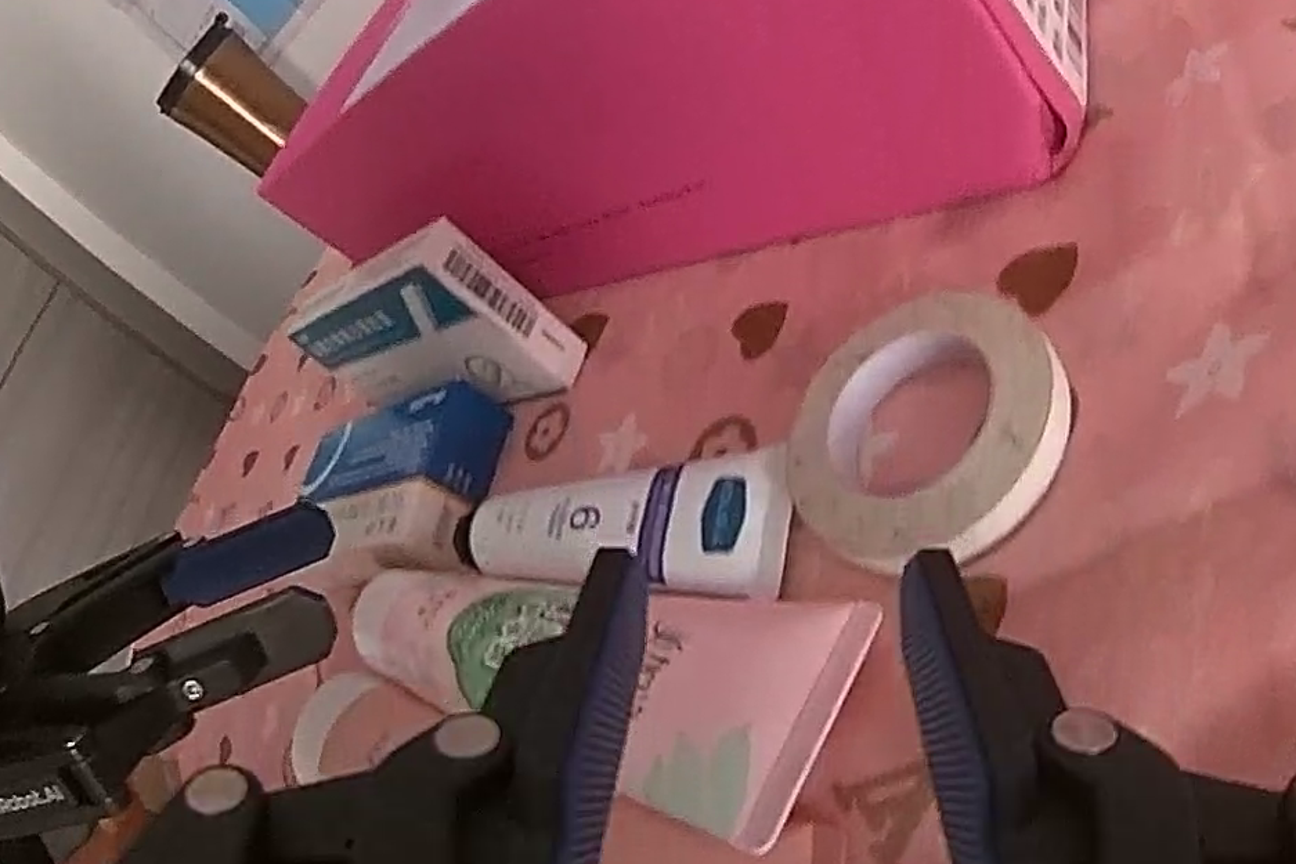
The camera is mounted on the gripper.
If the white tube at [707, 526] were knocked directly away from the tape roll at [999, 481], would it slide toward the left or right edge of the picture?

left

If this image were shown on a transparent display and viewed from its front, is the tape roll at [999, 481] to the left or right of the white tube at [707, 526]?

right

